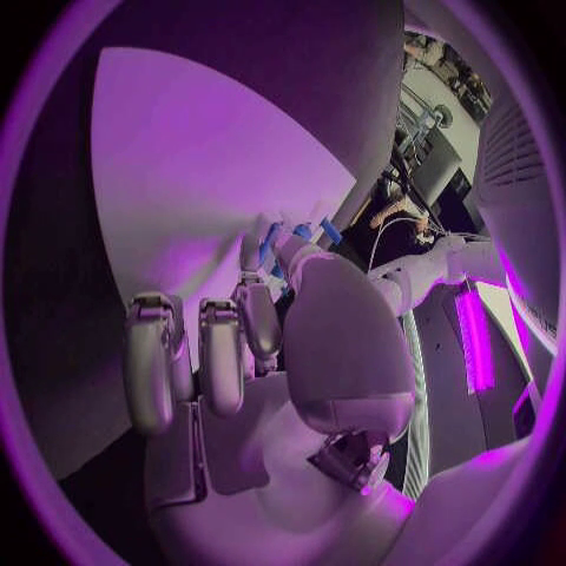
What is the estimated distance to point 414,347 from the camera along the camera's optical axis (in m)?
1.903

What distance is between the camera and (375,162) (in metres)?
0.325

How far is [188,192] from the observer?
6.8 centimetres

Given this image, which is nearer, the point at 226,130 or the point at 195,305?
the point at 226,130

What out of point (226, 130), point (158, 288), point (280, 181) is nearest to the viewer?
point (226, 130)

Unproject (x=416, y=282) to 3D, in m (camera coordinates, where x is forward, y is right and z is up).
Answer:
(0.303, 0.341, 0.001)

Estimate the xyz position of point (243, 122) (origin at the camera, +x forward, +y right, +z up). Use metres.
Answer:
(0.063, -0.018, 0.065)

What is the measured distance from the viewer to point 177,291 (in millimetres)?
108

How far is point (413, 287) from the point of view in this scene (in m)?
0.303

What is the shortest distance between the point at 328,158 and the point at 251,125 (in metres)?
0.114

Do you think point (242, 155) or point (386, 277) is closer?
point (242, 155)

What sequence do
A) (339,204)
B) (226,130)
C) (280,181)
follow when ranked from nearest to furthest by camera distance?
(226,130) → (280,181) → (339,204)

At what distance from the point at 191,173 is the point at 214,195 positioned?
20 millimetres

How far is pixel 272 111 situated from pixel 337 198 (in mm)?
237

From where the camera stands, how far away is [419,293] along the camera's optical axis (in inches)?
12.06

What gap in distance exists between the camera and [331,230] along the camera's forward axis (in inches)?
10.24

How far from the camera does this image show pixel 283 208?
15.2 cm

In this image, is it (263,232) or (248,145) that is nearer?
(248,145)

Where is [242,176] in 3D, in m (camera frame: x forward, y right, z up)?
(0.088, -0.023, 0.053)

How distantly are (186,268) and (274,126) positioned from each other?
95mm

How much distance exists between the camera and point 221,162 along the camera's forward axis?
0.232ft

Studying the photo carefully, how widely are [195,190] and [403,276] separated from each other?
41.6cm

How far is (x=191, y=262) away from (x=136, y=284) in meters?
0.041
